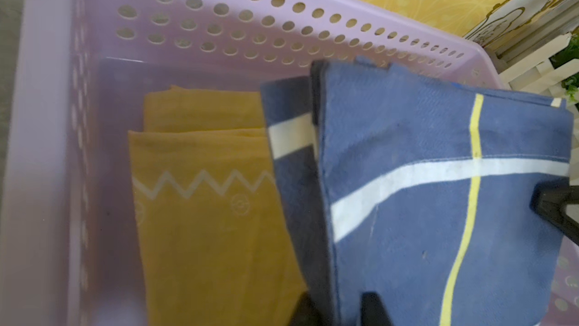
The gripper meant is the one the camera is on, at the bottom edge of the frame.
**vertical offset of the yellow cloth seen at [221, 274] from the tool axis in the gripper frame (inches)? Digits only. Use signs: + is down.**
1.3

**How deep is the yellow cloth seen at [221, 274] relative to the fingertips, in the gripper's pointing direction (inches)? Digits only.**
1.6

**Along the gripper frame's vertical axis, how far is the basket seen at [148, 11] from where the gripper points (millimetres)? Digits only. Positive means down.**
-70

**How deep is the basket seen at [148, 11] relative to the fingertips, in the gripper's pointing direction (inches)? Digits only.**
4.4

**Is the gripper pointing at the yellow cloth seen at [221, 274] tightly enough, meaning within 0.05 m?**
No.

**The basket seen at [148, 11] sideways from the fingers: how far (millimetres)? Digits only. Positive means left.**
100

